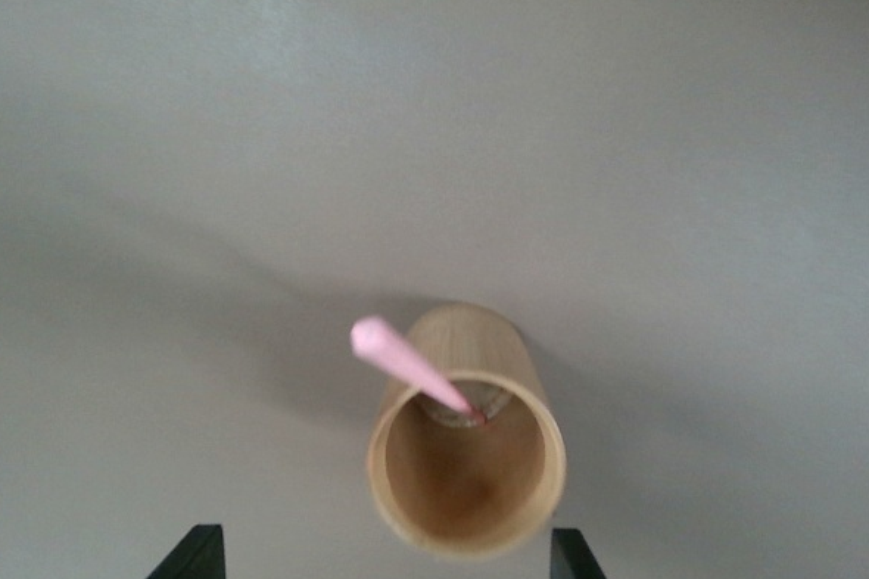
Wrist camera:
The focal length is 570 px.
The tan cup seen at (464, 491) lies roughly 0.120 metres from the fingertips.
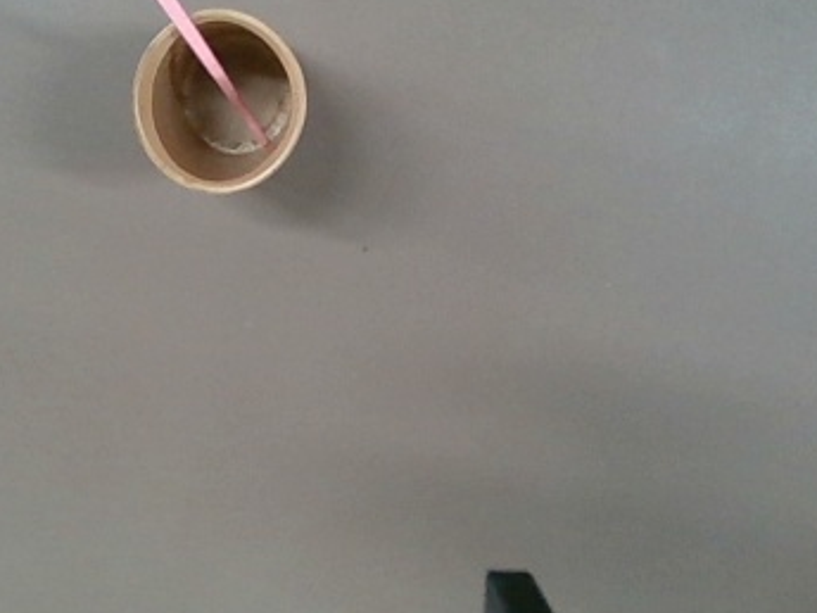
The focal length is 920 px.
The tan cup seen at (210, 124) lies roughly 0.399 metres from the fingertips.
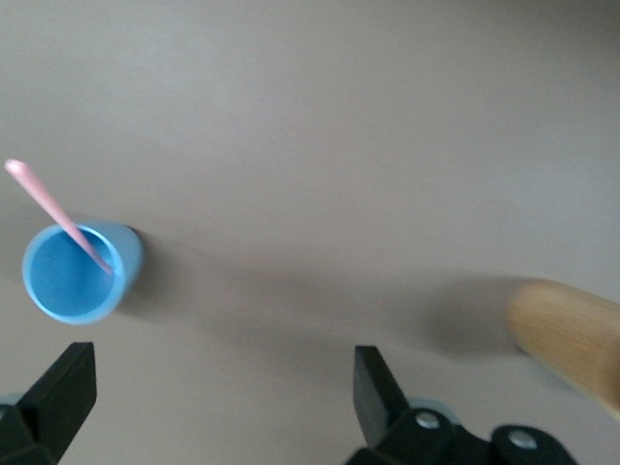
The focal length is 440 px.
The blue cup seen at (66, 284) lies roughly 0.287 metres from the fingertips.
